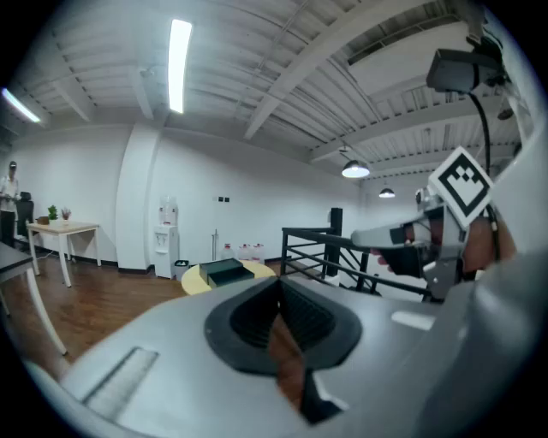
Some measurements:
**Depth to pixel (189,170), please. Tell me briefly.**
Pixel (189,170) appears at a camera distance of 1876 mm.

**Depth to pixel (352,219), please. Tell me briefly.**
Pixel (352,219) appears at a camera distance of 4632 mm.

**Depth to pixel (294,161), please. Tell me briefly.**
Pixel (294,161) appears at a camera distance of 2991 mm.

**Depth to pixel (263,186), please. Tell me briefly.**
Pixel (263,186) appears at a camera distance of 2605 mm.

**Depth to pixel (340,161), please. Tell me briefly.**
Pixel (340,161) appears at a camera distance of 3548 mm.

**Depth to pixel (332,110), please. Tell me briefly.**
Pixel (332,110) appears at a camera distance of 1630 mm.

